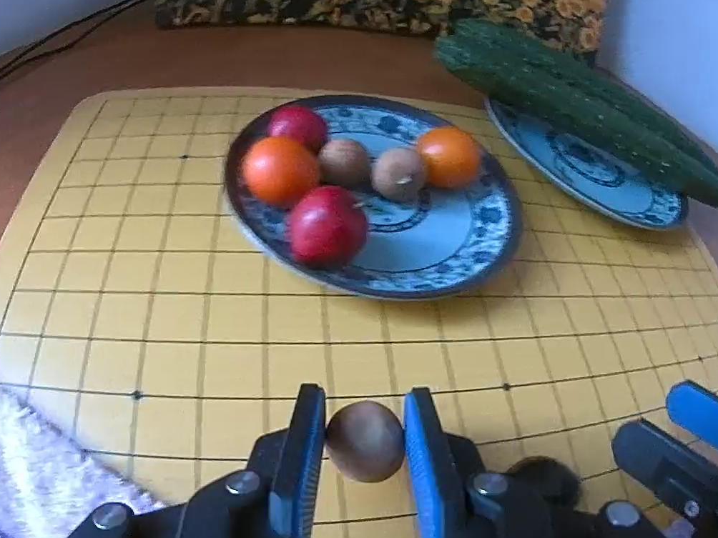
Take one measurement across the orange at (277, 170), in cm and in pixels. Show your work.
True span ≈ 3.1 cm
Edge pixels: (251, 192), (305, 148)
Apparent span = √((305 - 251)² + (192 - 148)²) = 70 px
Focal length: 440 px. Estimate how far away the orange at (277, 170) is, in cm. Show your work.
Distance from the camera = focal length · true span / apparent span = 440 · 3.1 / 70 = 19.5 cm
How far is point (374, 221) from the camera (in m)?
0.205
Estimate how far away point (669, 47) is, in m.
0.406
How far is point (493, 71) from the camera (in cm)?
25.4
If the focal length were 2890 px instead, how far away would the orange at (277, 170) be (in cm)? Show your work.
Distance from the camera = focal length · true span / apparent span = 2890 · 3.1 / 70 = 128.0 cm
